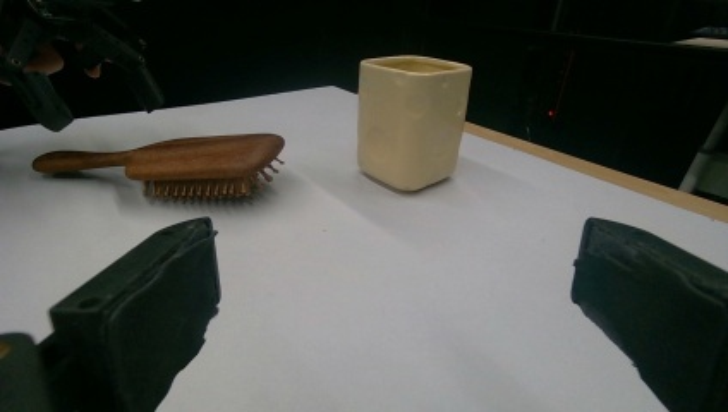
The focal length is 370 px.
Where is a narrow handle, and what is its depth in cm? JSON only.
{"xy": [57, 162], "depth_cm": 34.6}
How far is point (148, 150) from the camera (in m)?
0.32
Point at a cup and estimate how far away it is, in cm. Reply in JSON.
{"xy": [412, 86], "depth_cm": 30.0}
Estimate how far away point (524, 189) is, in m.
0.38
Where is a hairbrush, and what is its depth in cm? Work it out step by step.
Location: (191, 167)
Opposite edges: (158, 143), (158, 196)
Size in pixels = 196 − 143 = 53 px
Physical size ≈ 4.8 cm
Distance from the camera = focal length × physical size / size in pixels = 370 × 4.8 / 53 = 33.5 cm
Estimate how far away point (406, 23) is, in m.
1.41
